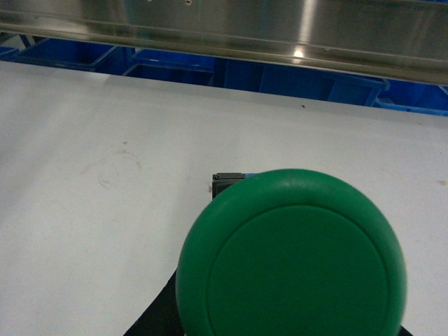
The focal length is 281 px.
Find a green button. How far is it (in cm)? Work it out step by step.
Position in the image: (290, 256)
Endpoints: (180, 252), (402, 252)
Size in the image = 402 - 180 = 222 px
Real size ~ 5.6 cm
Depth = focal length * real size / size in the image = 281 * 5.6 / 222 = 7.1 cm
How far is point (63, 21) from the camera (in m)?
0.44
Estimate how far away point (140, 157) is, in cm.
40.3
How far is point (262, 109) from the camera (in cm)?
48.9
